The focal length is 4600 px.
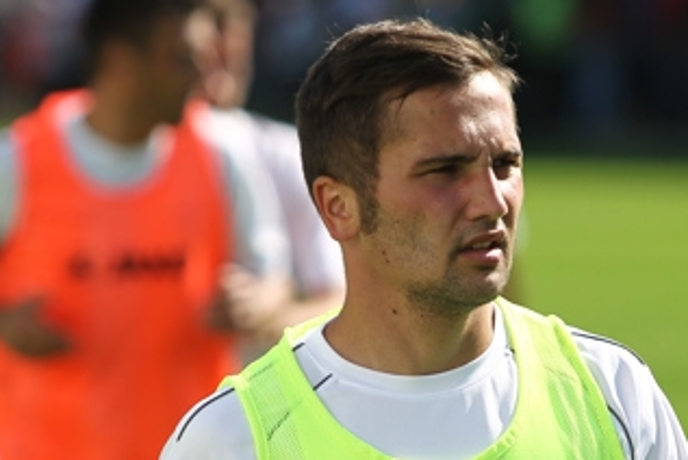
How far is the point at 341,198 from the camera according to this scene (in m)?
7.31

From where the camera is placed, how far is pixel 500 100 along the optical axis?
713 centimetres

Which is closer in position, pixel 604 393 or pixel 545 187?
pixel 604 393

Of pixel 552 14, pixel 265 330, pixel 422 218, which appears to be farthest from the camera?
pixel 552 14

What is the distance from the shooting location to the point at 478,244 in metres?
7.05

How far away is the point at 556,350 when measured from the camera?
24.4 feet

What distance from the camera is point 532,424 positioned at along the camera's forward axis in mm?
7186

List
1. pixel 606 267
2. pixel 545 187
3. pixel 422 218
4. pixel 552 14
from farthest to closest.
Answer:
pixel 552 14 → pixel 545 187 → pixel 606 267 → pixel 422 218

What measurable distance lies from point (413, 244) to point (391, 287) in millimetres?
156

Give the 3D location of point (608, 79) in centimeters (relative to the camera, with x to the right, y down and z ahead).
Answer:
(407, -232, 7080)

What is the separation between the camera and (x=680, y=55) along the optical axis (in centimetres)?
7029

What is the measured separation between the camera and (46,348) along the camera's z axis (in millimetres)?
12468

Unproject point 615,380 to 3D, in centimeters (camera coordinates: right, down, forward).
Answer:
(44, 24, 738)

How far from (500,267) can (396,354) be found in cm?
31

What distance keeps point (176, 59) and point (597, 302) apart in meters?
25.1

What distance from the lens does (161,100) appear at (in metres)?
12.9

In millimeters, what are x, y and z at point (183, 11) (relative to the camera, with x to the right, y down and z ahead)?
(-451, -612, 12947)

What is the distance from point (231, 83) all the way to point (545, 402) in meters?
7.29

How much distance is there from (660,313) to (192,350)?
24.4 m

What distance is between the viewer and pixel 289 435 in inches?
278

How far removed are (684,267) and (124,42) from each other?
30740 millimetres

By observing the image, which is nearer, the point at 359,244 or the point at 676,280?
the point at 359,244
